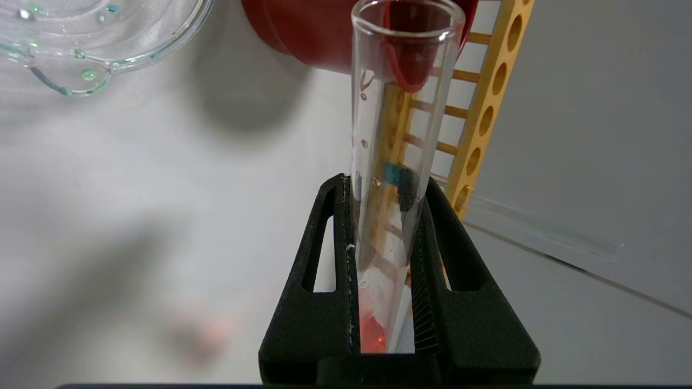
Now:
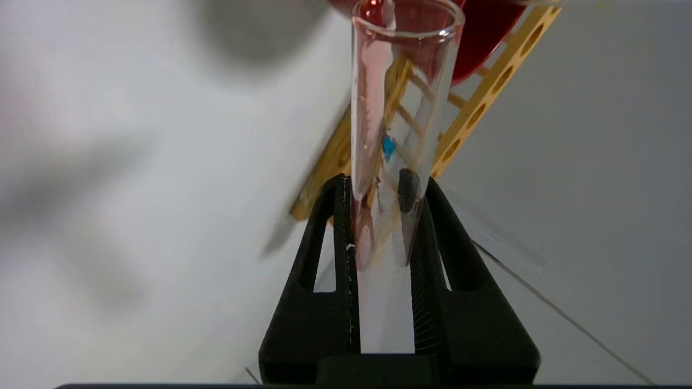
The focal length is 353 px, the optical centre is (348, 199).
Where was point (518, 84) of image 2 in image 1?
[538, 84]
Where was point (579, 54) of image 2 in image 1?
[591, 36]
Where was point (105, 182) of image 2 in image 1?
[148, 261]
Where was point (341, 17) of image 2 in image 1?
[327, 72]
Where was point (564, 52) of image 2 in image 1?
[574, 40]
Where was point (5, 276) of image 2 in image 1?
[80, 361]
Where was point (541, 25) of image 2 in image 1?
[518, 17]
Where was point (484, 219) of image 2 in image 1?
[550, 230]
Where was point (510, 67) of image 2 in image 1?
[502, 64]
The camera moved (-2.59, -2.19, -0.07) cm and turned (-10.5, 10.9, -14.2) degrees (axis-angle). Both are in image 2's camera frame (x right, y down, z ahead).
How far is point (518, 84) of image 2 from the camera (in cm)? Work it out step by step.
Match in image 1: (538, 84)
Lens distortion: small
With the camera's turn undone = (538, 84) rotated by (10.5, -10.9, 14.2) degrees = (497, 64)
Disparity in x = 497 - 518 = -21 px
Pixels from centre = 497 - 348 = 149 px
Depth = (focal length * move right - pixels from centre * move ahead) / disparity = (353 * (-2.59) - 149 * (-0.07)) / (-21) = (-914.27 - (-10.43)) / (-21) = -903.84 / (-21) = 43.0 cm
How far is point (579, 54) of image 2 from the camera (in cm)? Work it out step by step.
Match in image 1: (591, 36)
Lens distortion: small
With the camera's turn undone = (591, 36) rotated by (10.5, -10.9, 14.2) degrees = (556, 33)
Disparity in x = 556 - 579 = -23 px
Pixels from centre = 556 - 348 = 208 px
Depth = (focal length * move right - pixels from centre * move ahead) / disparity = (353 * (-2.59) - 208 * (-0.07)) / (-23) = (-914.27 - (-14.56)) / (-23) = -899.71 / (-23) = 39.1 cm
